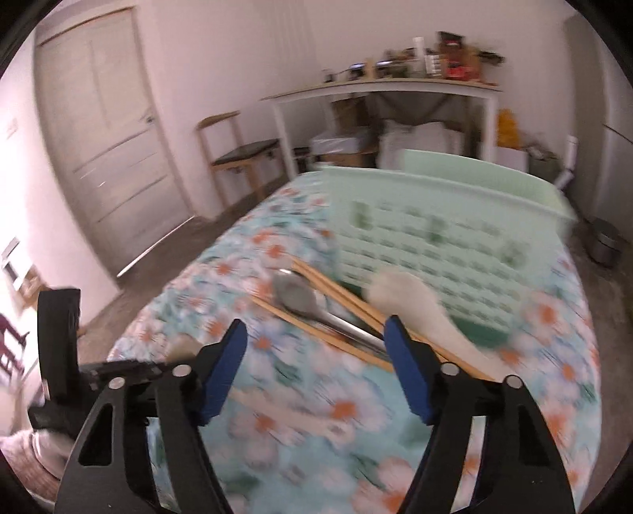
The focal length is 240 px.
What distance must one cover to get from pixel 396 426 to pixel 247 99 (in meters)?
2.027

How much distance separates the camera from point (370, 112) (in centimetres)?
183.8

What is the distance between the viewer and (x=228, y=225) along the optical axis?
1494mm

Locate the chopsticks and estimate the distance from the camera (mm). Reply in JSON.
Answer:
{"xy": [344, 300], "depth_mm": 231}

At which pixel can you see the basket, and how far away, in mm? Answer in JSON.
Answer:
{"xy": [447, 237], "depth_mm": 153}

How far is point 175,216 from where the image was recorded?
1.621m

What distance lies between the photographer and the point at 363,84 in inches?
32.23

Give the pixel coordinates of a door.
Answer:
(103, 134)

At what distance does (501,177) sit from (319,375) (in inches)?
8.73

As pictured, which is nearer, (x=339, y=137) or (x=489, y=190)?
(x=489, y=190)

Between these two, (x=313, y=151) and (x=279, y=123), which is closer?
(x=279, y=123)

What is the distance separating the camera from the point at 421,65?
0.900 meters

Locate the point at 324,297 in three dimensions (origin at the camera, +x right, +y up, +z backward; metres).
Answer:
(0.012, -0.038, -0.257)

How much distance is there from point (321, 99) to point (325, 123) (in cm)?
27.7

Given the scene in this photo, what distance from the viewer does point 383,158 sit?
1.289 meters

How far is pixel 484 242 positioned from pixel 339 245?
128 millimetres

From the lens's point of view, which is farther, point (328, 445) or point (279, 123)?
point (279, 123)

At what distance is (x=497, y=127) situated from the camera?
114.4cm

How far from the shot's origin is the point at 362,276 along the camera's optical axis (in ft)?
0.758

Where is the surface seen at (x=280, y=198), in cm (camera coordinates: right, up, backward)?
(-6.7, 12.8, -47.9)
